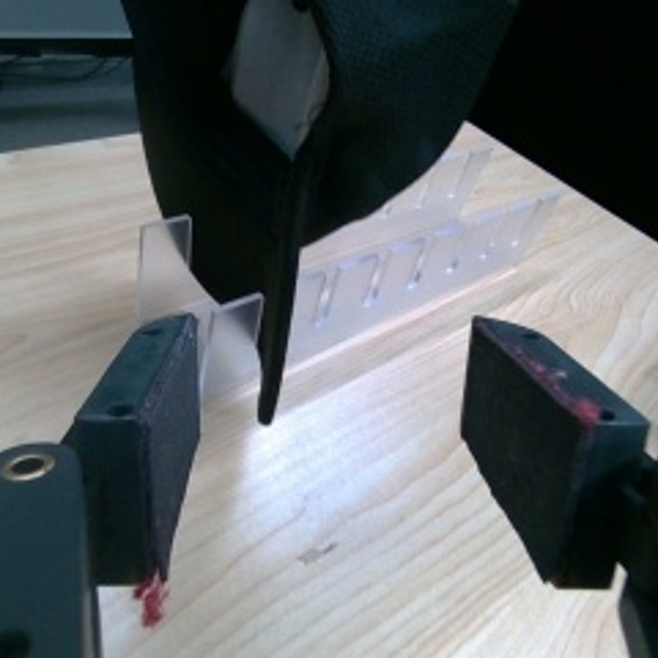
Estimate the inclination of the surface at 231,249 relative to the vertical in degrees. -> 6
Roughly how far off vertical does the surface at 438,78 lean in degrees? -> 9
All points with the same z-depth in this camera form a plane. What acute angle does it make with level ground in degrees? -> 48
